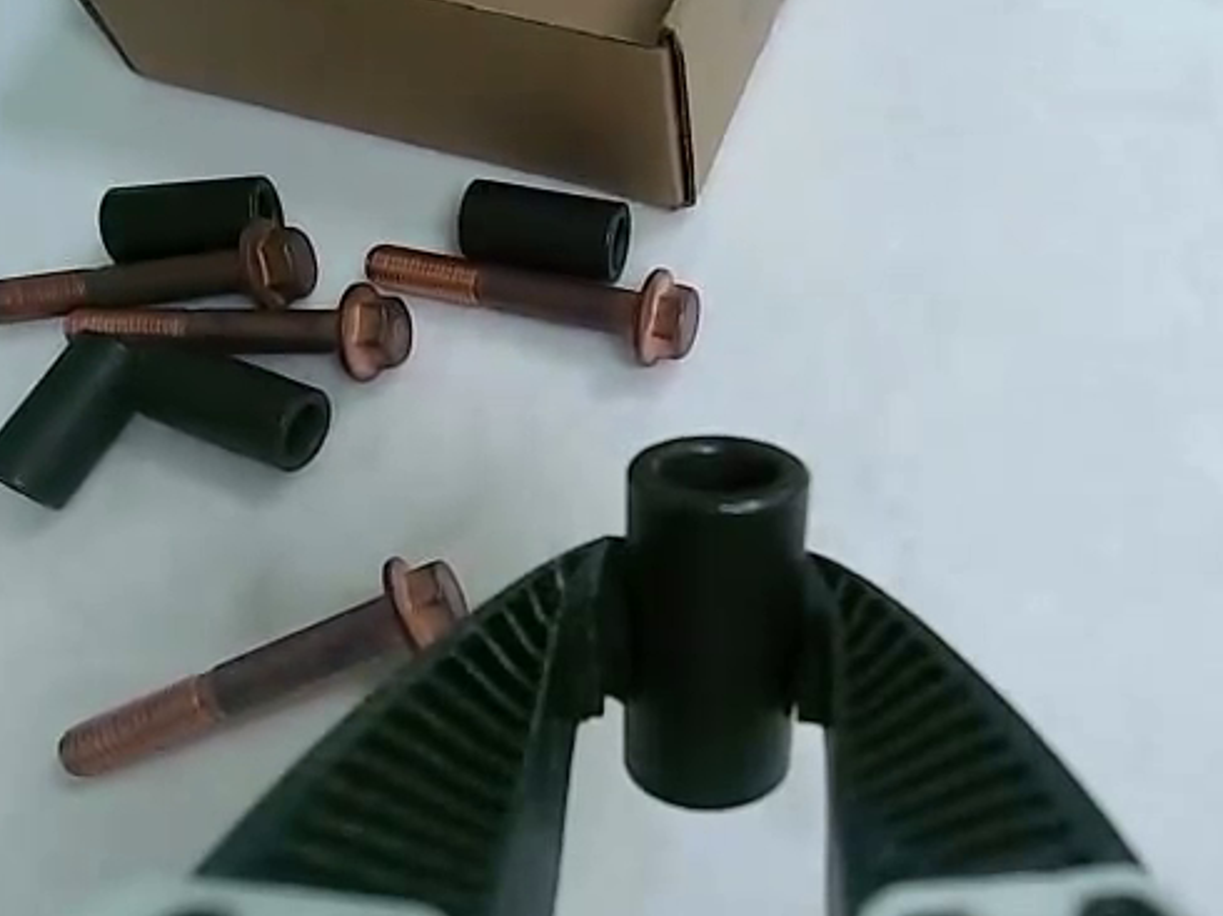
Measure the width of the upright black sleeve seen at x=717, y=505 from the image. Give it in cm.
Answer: 2.0
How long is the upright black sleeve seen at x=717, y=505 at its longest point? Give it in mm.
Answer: 46
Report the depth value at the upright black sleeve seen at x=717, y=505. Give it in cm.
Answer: 12.8
